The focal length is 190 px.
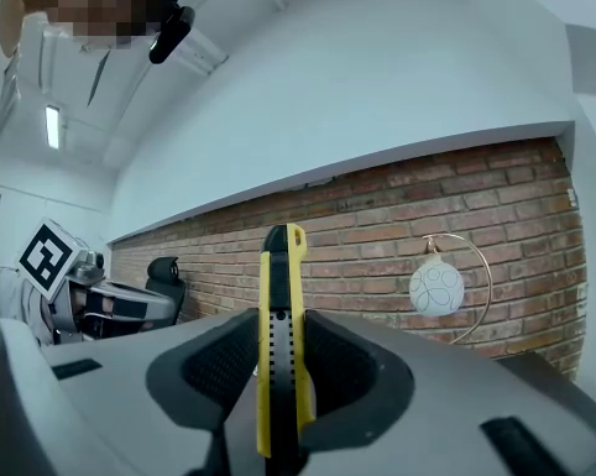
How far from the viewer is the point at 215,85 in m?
1.08

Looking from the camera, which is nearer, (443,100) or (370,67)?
(443,100)

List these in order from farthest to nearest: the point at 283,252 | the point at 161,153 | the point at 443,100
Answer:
1. the point at 161,153
2. the point at 443,100
3. the point at 283,252

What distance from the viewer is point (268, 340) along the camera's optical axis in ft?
0.34

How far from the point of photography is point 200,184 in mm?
941

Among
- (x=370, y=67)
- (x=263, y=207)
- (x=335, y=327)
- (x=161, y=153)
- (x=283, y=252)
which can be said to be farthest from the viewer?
(x=161, y=153)

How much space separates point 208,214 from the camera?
1096mm

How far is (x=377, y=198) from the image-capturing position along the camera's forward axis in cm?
62.1

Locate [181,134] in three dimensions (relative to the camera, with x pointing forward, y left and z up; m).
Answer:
(1.223, 0.956, 0.840)

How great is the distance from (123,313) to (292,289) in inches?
8.08

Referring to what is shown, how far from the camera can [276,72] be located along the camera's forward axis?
2.518 ft

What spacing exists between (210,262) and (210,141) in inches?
28.72

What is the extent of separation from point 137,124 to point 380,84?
10.788 ft

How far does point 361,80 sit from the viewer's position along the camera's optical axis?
533 mm

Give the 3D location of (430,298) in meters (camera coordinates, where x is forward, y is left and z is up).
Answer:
(0.360, -0.290, -0.137)

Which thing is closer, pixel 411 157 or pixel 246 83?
pixel 411 157

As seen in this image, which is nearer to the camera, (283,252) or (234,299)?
(283,252)

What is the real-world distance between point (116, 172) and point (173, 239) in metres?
3.69

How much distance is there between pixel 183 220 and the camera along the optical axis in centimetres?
125.5

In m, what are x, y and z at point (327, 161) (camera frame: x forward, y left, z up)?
(0.578, -0.098, 0.250)

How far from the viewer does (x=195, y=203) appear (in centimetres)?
94.2

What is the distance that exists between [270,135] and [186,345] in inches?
32.33

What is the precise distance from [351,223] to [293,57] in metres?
0.91
